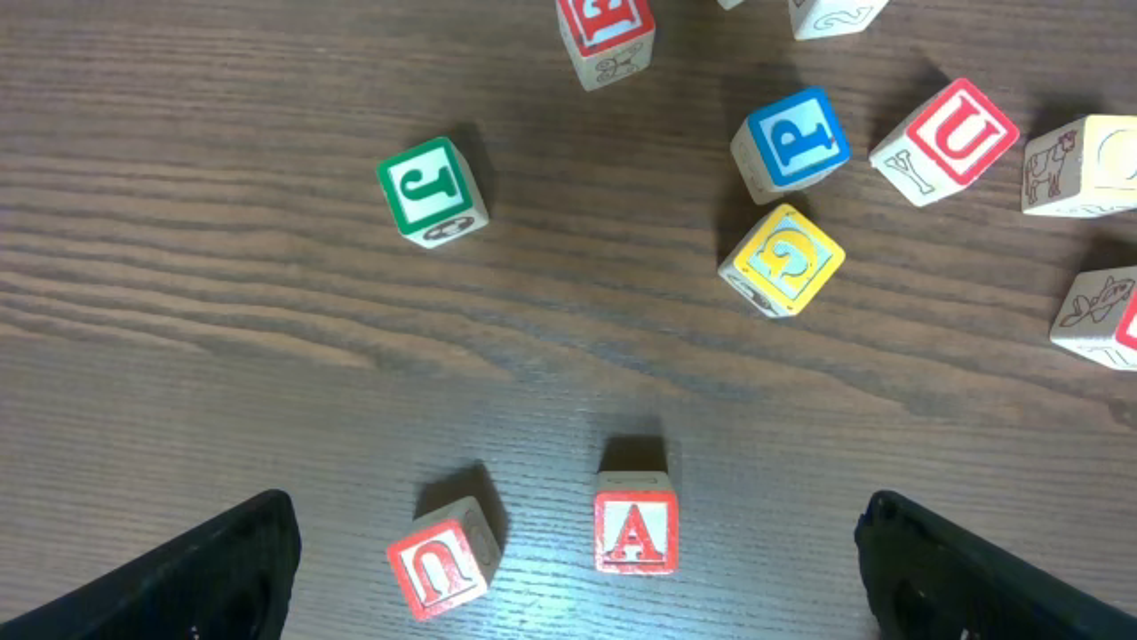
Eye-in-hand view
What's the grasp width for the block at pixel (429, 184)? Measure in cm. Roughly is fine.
about 3 cm
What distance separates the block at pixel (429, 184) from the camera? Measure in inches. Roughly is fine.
about 8 in
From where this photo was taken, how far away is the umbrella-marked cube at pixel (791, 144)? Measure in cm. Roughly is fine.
about 21 cm
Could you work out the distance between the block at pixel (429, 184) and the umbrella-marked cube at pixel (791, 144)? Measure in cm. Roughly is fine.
about 13 cm
